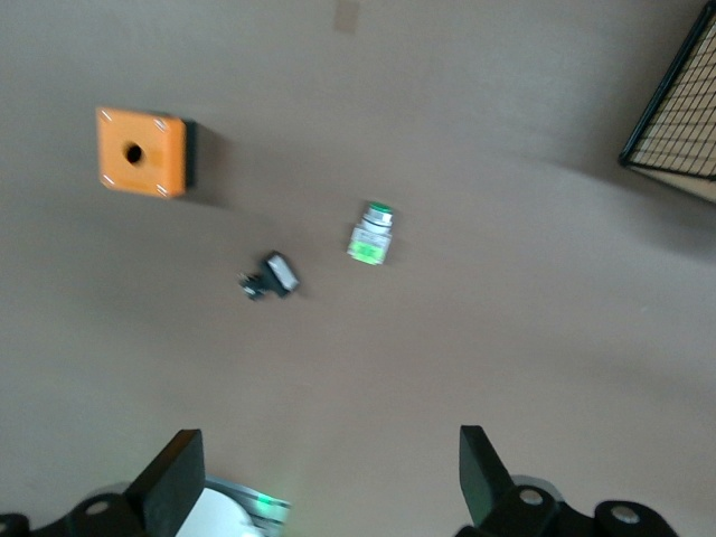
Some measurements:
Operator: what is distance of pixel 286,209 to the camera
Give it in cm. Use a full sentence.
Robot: The distance from the camera to pixel 286,209 is 49.9 cm.
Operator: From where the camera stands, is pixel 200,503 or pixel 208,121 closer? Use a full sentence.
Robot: Depth-wise, of pixel 200,503 and pixel 208,121, the nearer is pixel 208,121.
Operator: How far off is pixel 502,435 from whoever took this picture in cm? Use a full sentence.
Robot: Looking through the camera, pixel 502,435 is about 57.2 cm away.
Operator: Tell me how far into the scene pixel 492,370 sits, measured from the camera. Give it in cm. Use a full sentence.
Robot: From where the picture was taken, pixel 492,370 is about 54.2 cm away.
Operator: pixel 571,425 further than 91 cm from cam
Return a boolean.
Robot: False
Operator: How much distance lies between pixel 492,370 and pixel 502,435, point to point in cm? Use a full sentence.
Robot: The real-world distance between pixel 492,370 and pixel 502,435 is approximately 10.1 cm.
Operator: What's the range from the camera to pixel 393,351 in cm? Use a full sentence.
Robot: Pixel 393,351 appears at a camera distance of 54.7 cm.
